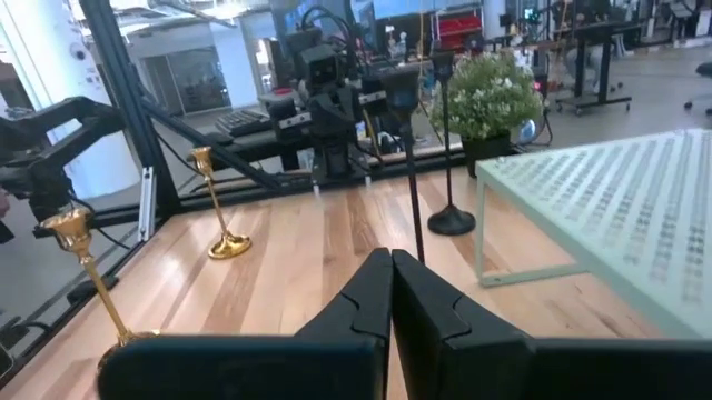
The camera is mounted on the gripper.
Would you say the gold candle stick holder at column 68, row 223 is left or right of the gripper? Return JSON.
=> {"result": "left"}
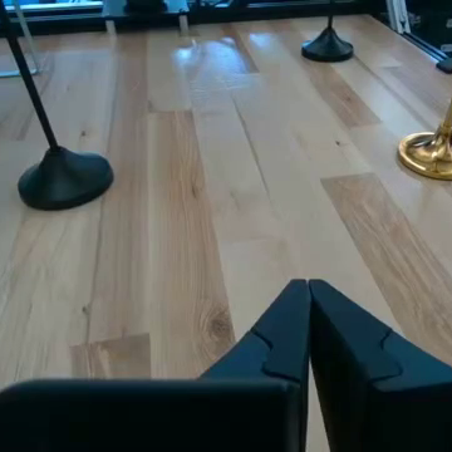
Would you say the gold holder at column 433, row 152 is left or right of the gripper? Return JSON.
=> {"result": "right"}
